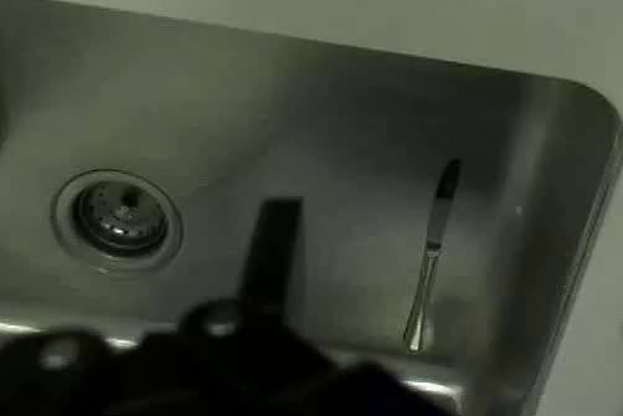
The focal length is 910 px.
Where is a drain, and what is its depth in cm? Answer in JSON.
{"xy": [116, 217], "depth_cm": 81.2}
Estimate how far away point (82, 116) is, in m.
0.75
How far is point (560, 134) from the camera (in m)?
0.68
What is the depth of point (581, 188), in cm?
63.5
